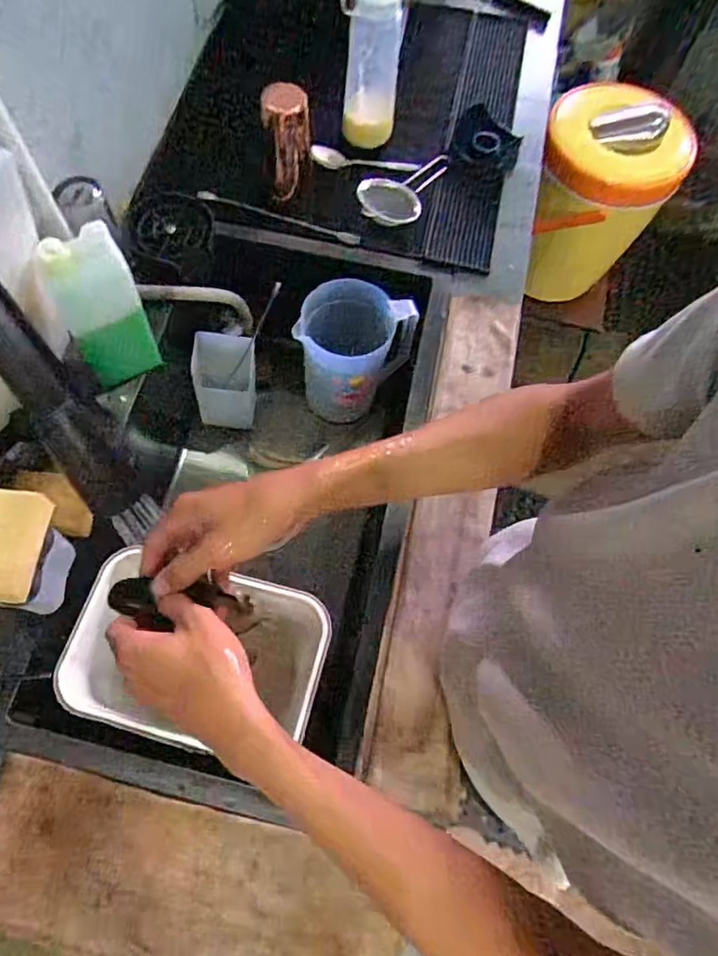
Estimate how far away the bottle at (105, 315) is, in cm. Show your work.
Endpoints: (52, 238), (106, 390)
Real size ≈ 18.8 cm
Size in pixels = sqrt((106 - 52)^2 + (390 - 238)^2) = 161 px
Focal length ≈ 570 px
Depth = focal length * real size / size in pixels = 570 * 18.8 / 161 = 66.6 cm
